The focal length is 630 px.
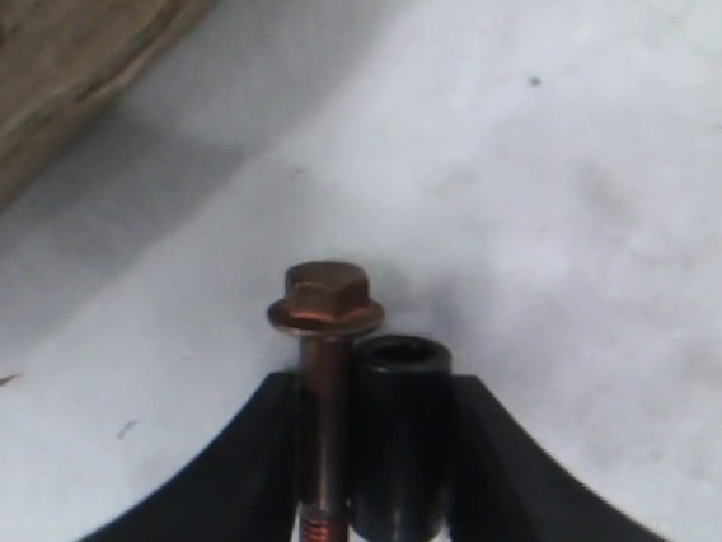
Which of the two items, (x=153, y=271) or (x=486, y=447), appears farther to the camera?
(x=153, y=271)

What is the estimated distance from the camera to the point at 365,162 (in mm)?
118

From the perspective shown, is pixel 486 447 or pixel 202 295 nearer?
pixel 486 447

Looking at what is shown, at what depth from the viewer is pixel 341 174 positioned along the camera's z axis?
0.387 feet

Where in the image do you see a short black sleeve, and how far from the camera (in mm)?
[401,444], 110 mm

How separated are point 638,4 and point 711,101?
0.95 inches

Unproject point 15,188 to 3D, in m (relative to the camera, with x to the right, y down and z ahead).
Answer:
(-0.054, -0.013, 0.100)

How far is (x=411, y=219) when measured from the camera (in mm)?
121

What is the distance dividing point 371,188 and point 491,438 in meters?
0.051

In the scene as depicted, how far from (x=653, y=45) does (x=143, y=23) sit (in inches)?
3.68

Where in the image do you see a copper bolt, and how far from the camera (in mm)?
(323, 354), 111 mm

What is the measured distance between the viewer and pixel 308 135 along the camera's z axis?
116mm

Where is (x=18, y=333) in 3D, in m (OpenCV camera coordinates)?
(-0.063, 0.012, 0.118)

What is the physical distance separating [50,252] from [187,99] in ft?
0.123

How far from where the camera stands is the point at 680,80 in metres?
0.121

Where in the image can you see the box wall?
(59,61)

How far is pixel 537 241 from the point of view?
125 millimetres

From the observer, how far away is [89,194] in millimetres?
114

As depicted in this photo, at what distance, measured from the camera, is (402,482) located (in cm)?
11.1
